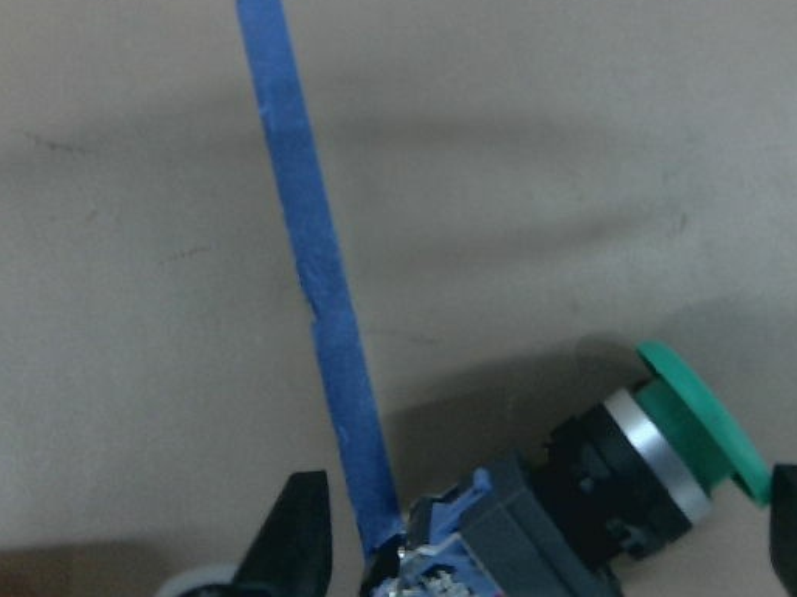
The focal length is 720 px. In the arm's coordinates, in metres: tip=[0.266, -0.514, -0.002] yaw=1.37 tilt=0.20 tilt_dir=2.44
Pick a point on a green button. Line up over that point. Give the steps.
Green button: pixel (607, 472)
Where the gripper would land: (542, 485)
Error right in the image ≈ 0.011 m
Error up in the image ≈ 0.007 m
Image right, in the arm's axes = (cos(yaw), sin(yaw)) = (cos(1.37), sin(1.37)) = (0.199, 0.980)
Image up, in the arm's axes = (-sin(yaw), cos(yaw)) = (-0.980, 0.199)
Move = error right * image right + error up * image up = 0.011 * (0.199, 0.980) + 0.007 * (-0.980, 0.199) = (-0.005, 0.012) m
Goal = tip + move = (0.266, -0.514) + (-0.005, 0.012) = (0.261, -0.502) m
Length of the move = sqrt((-0.005)^2 + 0.012^2) = 0.013 m
Already lined up (within 0.02 m)? 0.013 < 0.02, so yes
